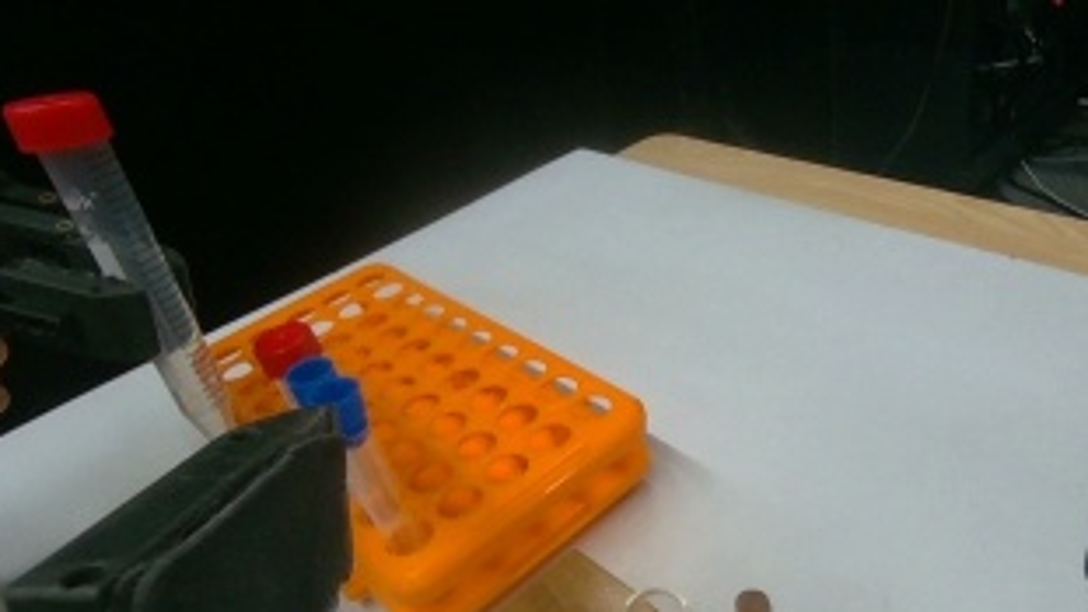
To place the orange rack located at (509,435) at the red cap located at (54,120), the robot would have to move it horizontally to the left in the image.
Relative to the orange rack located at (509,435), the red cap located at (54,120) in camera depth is closer.
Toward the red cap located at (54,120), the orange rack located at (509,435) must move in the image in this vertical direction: up.
